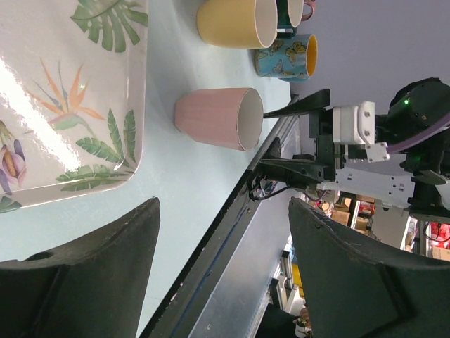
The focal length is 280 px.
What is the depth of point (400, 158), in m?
0.845
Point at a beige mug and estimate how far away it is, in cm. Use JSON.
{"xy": [232, 24], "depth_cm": 37.6}
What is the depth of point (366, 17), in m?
0.668
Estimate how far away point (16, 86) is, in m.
0.222
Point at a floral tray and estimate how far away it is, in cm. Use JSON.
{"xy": [74, 54], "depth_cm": 25.8}
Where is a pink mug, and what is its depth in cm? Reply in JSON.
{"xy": [222, 117], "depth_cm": 35.3}
